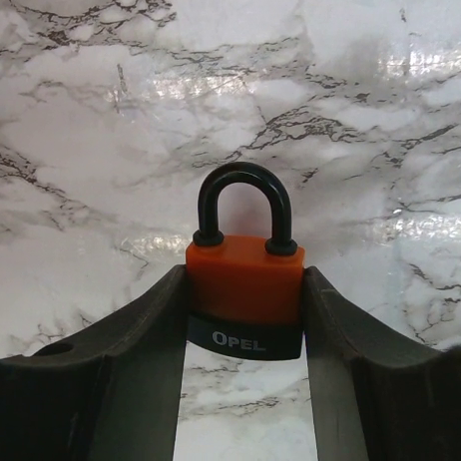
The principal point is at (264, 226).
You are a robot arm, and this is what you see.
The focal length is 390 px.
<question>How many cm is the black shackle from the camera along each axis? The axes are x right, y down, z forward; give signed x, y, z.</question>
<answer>(-0.9, -1.7, 12.6)</answer>
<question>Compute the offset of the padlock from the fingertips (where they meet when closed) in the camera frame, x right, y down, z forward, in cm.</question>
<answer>(0.0, -0.2, -1.7)</answer>
